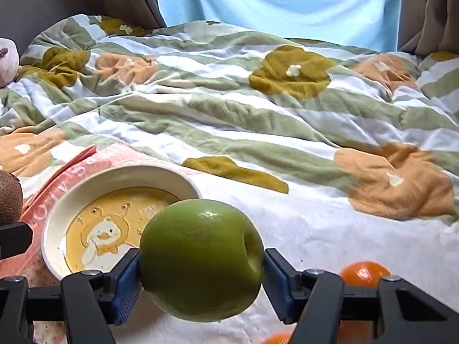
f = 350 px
I'm curious, is the green apple at (200, 249) narrower than 3 cm? Write 1 for yes and 0 for no.
0
Relative to the bowl at (125, 215), tell me if the green apple at (200, 249) is right or left in the image.
right
So to get the bowl at (125, 215) to the green apple at (200, 249), are we moving it closer to the camera or farther from the camera?
closer
